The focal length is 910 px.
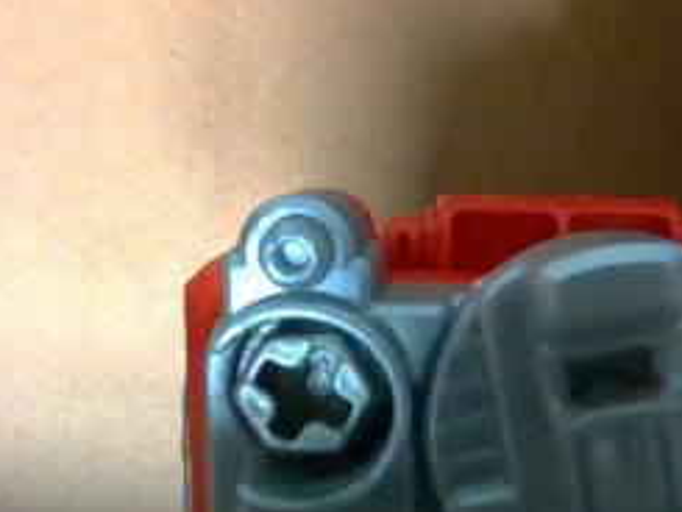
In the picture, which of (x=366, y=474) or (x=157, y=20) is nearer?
(x=366, y=474)

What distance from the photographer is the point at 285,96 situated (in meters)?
0.18

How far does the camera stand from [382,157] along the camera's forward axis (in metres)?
0.18

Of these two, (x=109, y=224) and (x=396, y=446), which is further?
(x=109, y=224)

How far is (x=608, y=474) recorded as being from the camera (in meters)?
0.07

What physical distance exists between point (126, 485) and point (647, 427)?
5.24 inches

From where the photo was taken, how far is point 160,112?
179 mm

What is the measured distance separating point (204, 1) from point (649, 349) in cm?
13.3

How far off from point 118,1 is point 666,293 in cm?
13.9

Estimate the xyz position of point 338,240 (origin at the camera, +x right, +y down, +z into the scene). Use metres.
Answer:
(0.000, -0.001, 0.074)

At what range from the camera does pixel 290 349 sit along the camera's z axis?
0.07 m

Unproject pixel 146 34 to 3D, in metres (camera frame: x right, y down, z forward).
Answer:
(-0.034, -0.040, 0.180)

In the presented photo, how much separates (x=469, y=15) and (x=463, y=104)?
1.7 cm

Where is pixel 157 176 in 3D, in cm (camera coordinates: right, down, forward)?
(-3.3, -1.4, 17.9)

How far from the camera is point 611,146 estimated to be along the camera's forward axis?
0.565 ft

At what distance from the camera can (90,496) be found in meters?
0.18

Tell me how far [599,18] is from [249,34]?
0.07m

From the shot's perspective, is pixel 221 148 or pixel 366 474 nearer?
pixel 366 474

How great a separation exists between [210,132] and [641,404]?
0.13 metres

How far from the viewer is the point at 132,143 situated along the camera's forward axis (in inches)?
7.07

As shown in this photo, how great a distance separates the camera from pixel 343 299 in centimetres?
7.3
